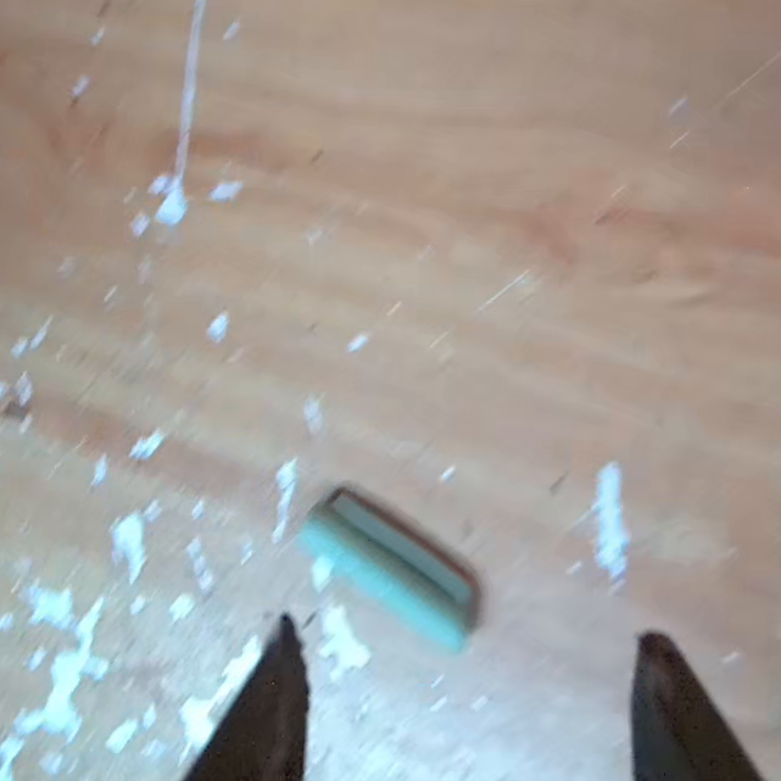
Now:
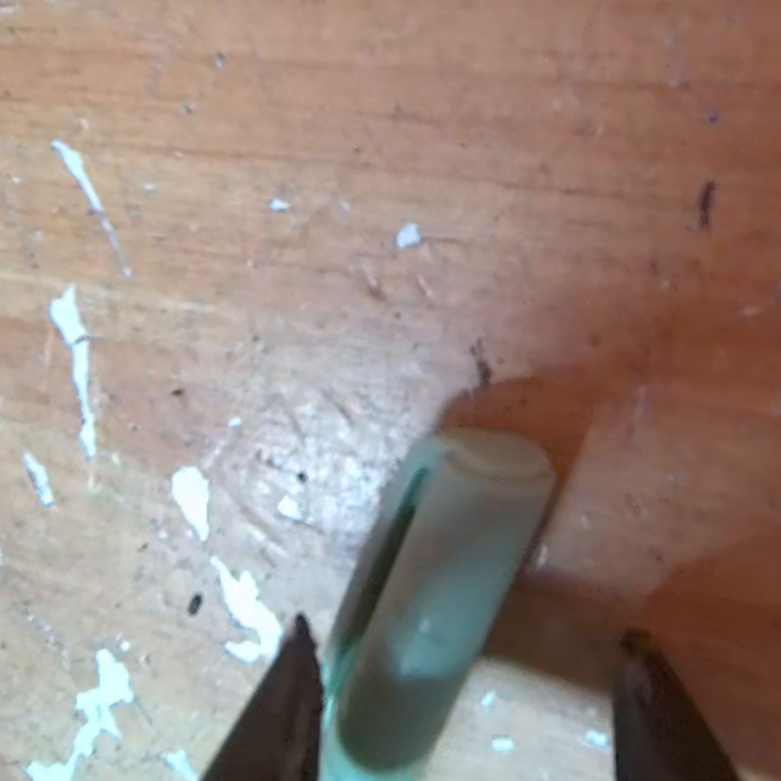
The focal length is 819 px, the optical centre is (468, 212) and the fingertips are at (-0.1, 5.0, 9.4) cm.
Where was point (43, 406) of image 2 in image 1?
[260, 513]
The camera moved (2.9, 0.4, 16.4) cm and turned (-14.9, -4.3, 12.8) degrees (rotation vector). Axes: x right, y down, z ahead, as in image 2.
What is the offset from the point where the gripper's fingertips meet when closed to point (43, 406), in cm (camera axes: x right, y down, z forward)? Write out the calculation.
Same point in image 1: (260, 513)
Lens distortion: small
Without the rotation = (260, 513) rotated by (14.9, 4.3, -12.8) degrees = (378, 315)
Shift in x = 378 - 43 = 335 px
Pixels from centre = 378 - 468 = -90 px
Depth = (focal length · move right - pixels from centre · move ahead) / shift = (819 · 2.9 - (-90) · 16.4) / 335 = (2375.1 - (-1476)) / 335 = 3851.1 / 335 = 11.5 cm
Right of the camera = (x - centre x) · depth / focal length = (43 - 468) · 11.5 / 819 = -6.0 cm
Down from the camera = (y - centre y) · depth / focal length = (406 - 212) · 11.5 / 819 = 2.7 cm
From the fingertips = (right, down, depth) - fingertips = (-6.0, 2.7, 11.5) - (-0.1, 5.0, 9.4) = (-5.9, -2.3, 2.1) cm
Would the fingertips close on that exact spot? no
